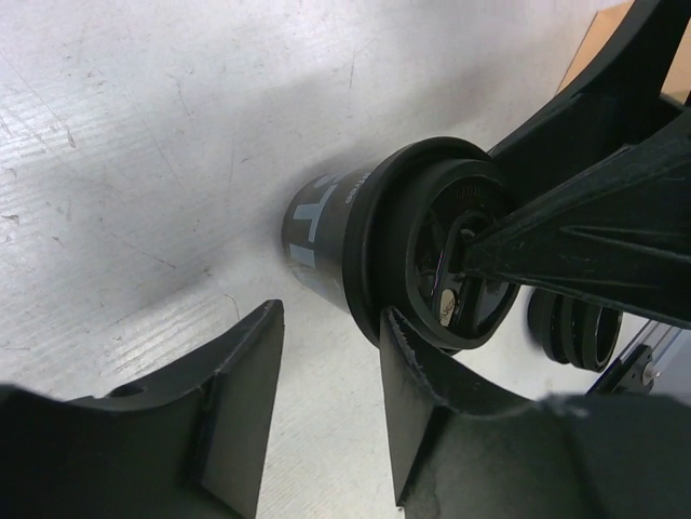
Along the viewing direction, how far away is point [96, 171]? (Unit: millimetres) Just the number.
181
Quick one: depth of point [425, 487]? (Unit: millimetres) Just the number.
63
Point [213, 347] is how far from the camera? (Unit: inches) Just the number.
3.9
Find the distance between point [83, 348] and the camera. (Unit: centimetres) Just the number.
18.7
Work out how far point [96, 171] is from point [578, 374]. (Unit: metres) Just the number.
0.457
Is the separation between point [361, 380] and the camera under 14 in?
yes
